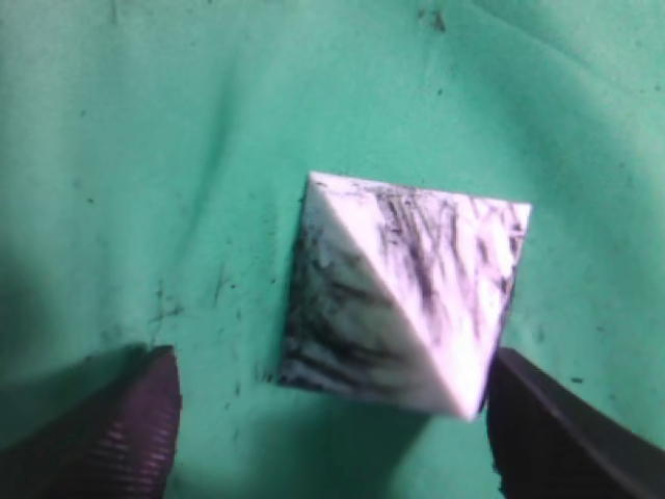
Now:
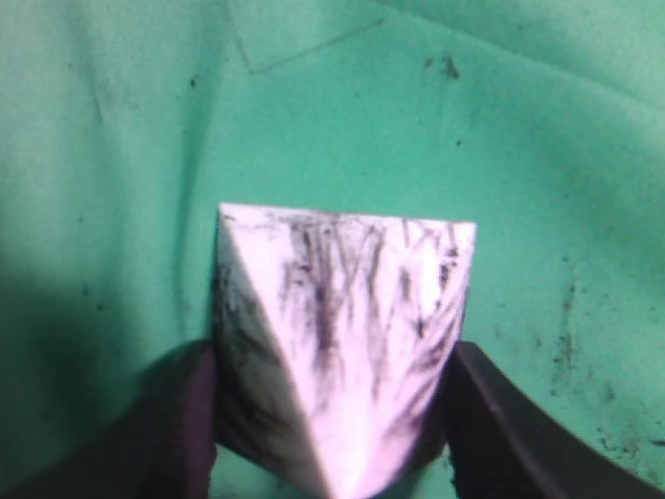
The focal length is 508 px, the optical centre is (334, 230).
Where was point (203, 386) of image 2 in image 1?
on the gripper
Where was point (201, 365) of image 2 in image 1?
on the gripper
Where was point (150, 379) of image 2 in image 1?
on the gripper
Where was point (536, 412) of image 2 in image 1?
on the gripper
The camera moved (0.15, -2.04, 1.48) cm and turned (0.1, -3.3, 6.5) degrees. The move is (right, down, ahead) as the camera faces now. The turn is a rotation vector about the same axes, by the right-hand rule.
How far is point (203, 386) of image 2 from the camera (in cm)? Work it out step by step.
Same point in image 1: it moves with the camera, so can't triangulate
Estimated depth ≈ 10.9 cm
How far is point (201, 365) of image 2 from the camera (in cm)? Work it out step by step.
Same point in image 1: it moves with the camera, so can't triangulate
Estimated depth ≈ 10.7 cm
